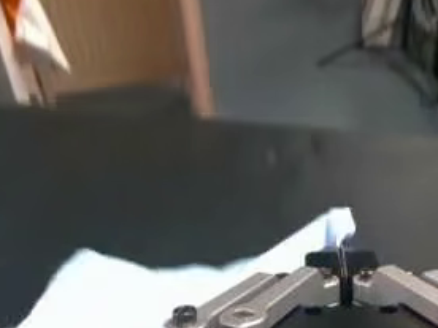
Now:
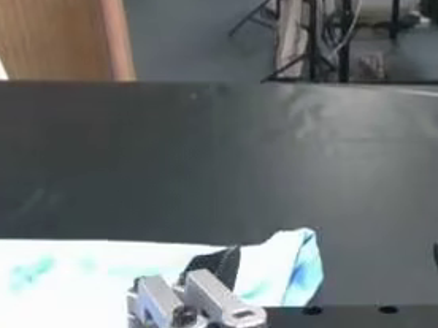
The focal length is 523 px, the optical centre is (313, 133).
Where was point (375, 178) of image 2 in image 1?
out of view
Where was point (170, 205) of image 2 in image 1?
out of view
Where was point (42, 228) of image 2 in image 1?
out of view
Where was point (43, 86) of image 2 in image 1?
[41, 121]
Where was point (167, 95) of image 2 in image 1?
[226, 157]
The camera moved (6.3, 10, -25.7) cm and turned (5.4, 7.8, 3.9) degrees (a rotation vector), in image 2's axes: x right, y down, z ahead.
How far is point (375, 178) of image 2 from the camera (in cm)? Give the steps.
In image 1: out of view, so can't triangulate
Estimated depth ≈ 46.6 cm
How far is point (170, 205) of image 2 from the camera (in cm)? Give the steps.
In image 1: out of view, so can't triangulate
Estimated depth ≈ 42.5 cm
